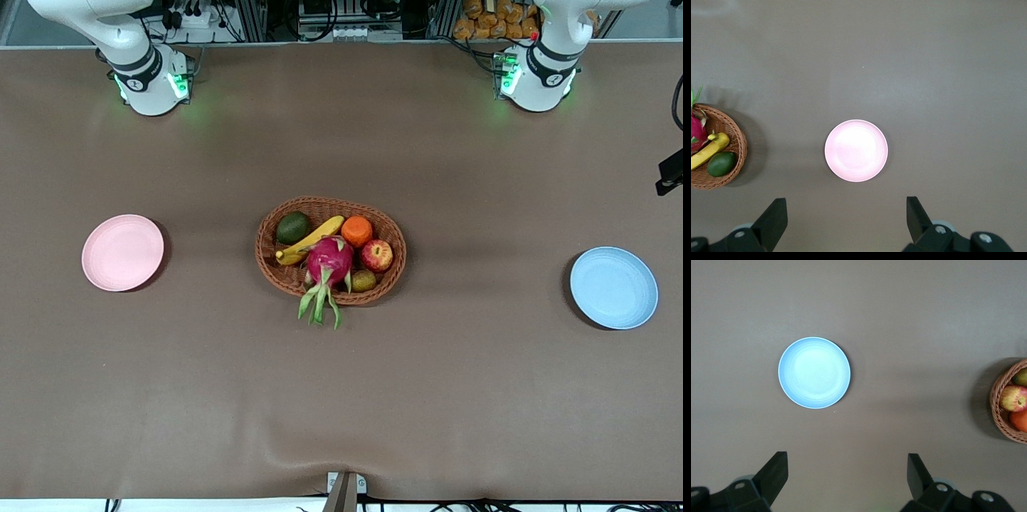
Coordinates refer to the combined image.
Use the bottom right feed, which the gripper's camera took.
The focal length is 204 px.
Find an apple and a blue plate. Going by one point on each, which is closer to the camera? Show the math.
Apple: pixel (1013, 398), depth ~ 51.5 cm
Blue plate: pixel (814, 371), depth ~ 57.3 cm
Compare the depths: 51.5 < 57.3
Answer: apple
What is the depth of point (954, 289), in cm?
53.8
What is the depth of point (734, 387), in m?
0.590
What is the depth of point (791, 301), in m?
0.547
